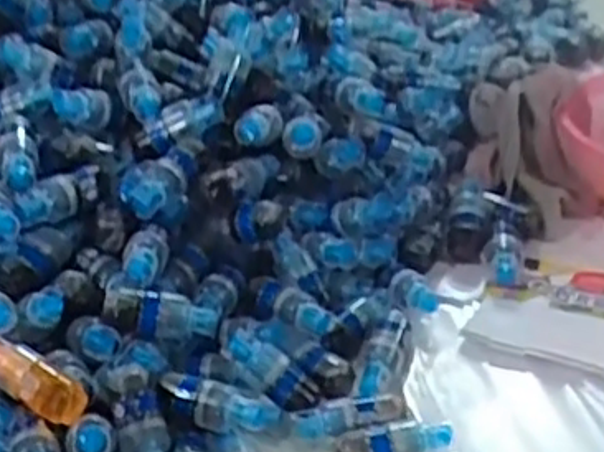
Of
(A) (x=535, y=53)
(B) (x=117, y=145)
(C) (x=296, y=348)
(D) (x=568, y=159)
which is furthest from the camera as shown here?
(A) (x=535, y=53)

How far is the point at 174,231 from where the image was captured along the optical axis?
732mm

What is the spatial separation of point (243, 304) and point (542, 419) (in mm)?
237

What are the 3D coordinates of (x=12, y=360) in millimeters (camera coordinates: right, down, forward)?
(-188, 87, 603)

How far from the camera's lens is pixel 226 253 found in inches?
29.33

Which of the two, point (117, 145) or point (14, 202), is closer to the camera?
point (14, 202)

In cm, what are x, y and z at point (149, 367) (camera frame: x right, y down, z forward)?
(-10.6, 9.8, 64.3)

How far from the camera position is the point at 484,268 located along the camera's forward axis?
0.806 metres

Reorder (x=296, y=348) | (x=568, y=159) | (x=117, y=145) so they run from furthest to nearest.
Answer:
(x=568, y=159), (x=117, y=145), (x=296, y=348)

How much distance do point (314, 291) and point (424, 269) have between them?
0.331 ft

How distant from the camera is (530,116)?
87.6cm

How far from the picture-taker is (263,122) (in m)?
0.764

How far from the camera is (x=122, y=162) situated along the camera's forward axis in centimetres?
75.8

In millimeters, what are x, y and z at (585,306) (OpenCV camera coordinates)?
(224, 64, 746)

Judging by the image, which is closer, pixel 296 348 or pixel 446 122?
pixel 296 348

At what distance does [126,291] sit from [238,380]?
4.00 inches

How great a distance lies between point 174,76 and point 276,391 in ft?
1.016

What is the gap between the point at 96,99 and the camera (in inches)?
29.91

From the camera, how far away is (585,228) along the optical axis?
33.95 inches

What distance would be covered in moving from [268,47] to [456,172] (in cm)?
21.0

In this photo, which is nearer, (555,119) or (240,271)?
(240,271)

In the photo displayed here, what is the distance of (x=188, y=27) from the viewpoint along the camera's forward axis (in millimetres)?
856

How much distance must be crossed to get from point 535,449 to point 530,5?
929mm
